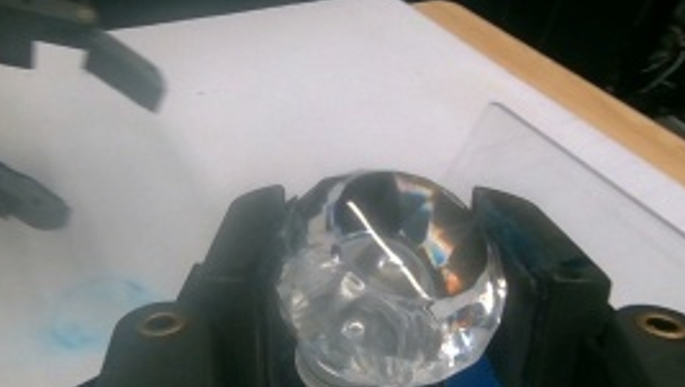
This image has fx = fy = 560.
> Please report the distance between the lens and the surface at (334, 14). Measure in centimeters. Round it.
I'd estimate 57 centimeters.
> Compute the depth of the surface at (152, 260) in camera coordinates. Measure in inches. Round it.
12 inches or so.
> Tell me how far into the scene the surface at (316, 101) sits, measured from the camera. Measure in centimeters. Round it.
I'd estimate 44 centimeters.
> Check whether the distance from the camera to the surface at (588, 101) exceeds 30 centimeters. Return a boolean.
true
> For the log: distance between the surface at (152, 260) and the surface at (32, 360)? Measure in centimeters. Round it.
Best guess: 8 centimeters.
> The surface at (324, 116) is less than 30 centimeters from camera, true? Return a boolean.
false
